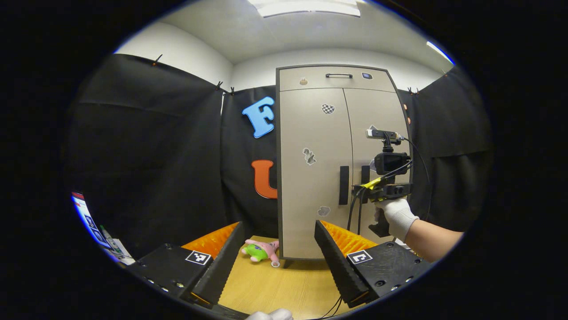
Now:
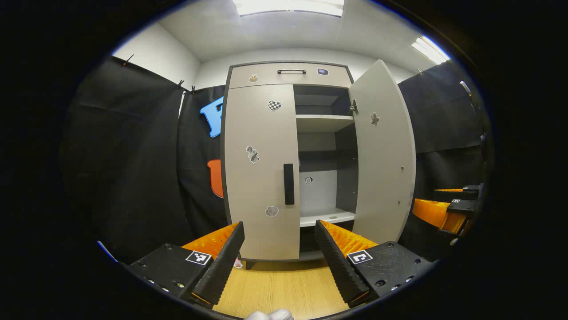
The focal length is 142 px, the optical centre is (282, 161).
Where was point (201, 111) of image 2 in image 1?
[244, 112]
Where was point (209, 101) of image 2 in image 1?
[250, 102]
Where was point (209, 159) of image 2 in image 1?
[253, 159]
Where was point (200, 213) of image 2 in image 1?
[240, 212]
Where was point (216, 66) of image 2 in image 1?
[251, 68]
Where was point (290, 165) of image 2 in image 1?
[346, 167]
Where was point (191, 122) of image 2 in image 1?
[234, 122]
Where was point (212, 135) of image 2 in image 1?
[256, 136]
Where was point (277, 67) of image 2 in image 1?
[324, 71]
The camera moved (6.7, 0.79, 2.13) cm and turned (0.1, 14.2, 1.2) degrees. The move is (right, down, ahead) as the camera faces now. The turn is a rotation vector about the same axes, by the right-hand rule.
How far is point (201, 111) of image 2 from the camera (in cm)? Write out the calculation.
Same point in image 1: (244, 112)
Lens distortion: too large to triangulate
Depth ≈ 87.2 cm
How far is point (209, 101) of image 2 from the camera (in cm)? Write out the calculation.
Same point in image 1: (250, 102)
Lens distortion: too large to triangulate
Depth ≈ 87.4 cm
